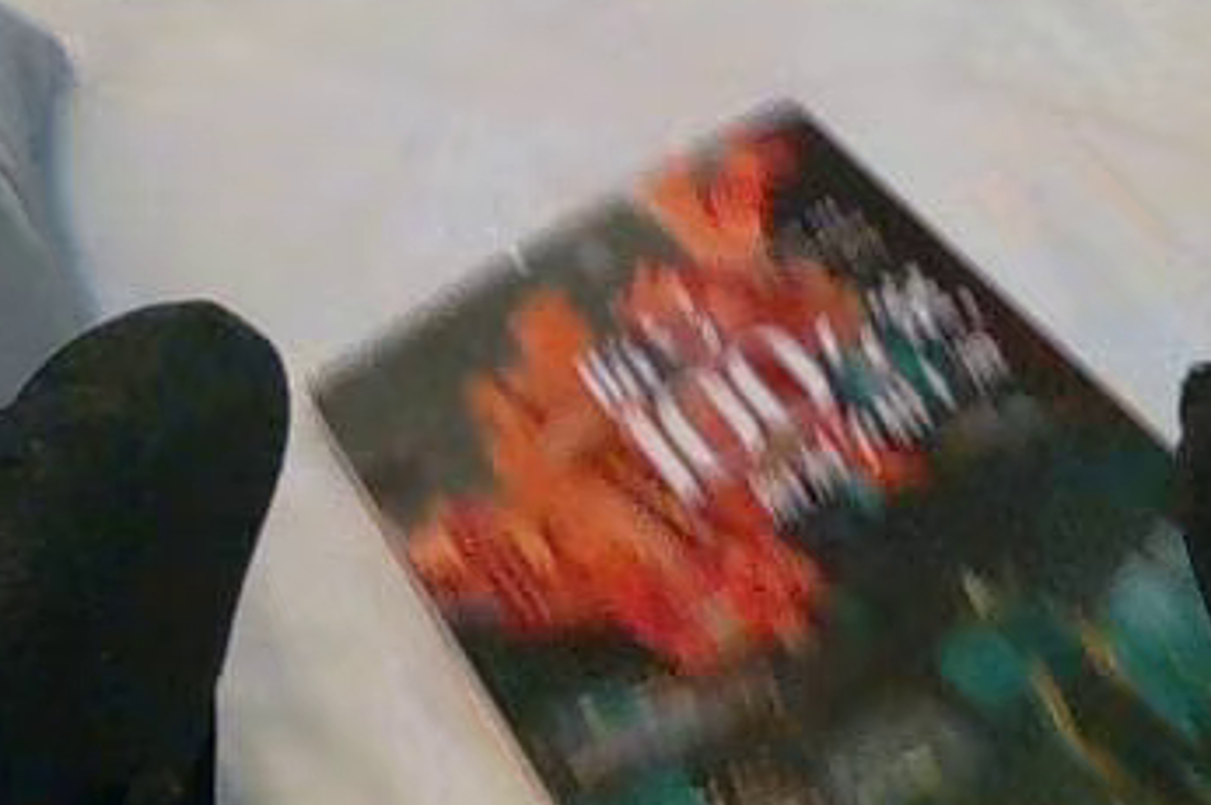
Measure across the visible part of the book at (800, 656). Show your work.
Real size ≈ 14.8 cm
Opposite edges: (555, 801), (1158, 446)
Size in pixels = √((1158 − 555)² + (801 − 446)²) = 700 px
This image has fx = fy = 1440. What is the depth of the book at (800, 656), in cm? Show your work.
Depth = focal length × real size ÷ size in pixels = 1440 × 14.8 ÷ 700 = 30.4 cm
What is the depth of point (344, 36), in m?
0.450
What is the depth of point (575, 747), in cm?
28.1
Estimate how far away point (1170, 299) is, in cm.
34.5
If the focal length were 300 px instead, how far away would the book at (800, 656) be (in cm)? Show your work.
Depth = focal length × real size ÷ size in pixels = 300 × 14.8 ÷ 700 = 6.3 cm
